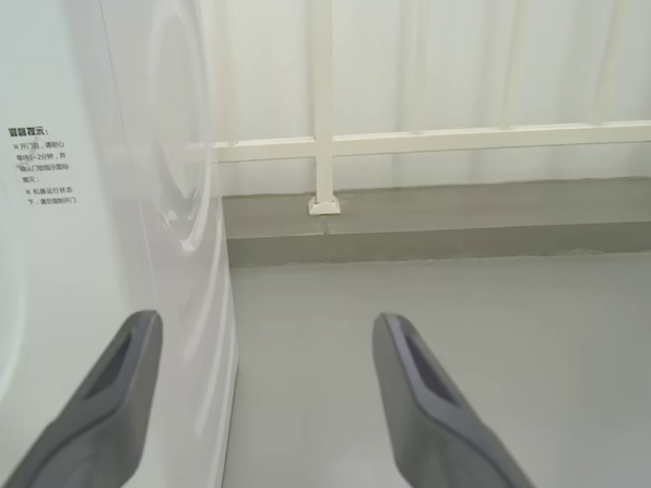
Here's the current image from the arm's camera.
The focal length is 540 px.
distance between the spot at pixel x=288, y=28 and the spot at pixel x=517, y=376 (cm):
83
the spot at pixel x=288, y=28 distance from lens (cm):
118
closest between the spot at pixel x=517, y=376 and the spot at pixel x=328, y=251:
spot at pixel x=517, y=376
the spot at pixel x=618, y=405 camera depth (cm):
82
